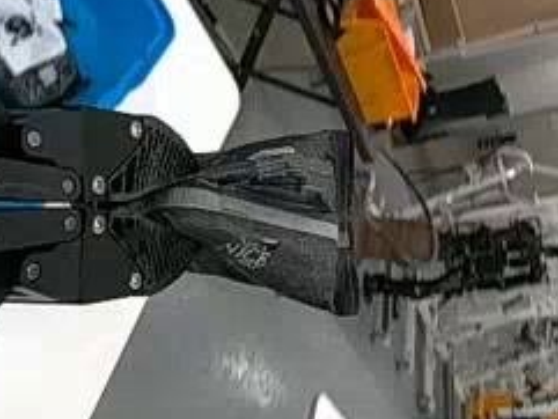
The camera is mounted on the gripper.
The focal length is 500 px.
What depth would a depth sensor at the camera report for point (364, 378)? (in metres)
Answer:
Looks like 3.15 m.
Looking at this photo, what's the depth of point (137, 40)? (in metres)
Answer:
Point (137, 40) sits about 0.56 m away.
Would you say point (292, 38) or point (492, 33) is farther from the camera?
Answer:
Probably point (492, 33).
How far away from the viewer does point (547, 84) sit? (in metres)
Answer:
Estimated at 4.57 m.
Depth reading at point (135, 98)? (in metres)
Answer:
I'd estimate 0.63 m.
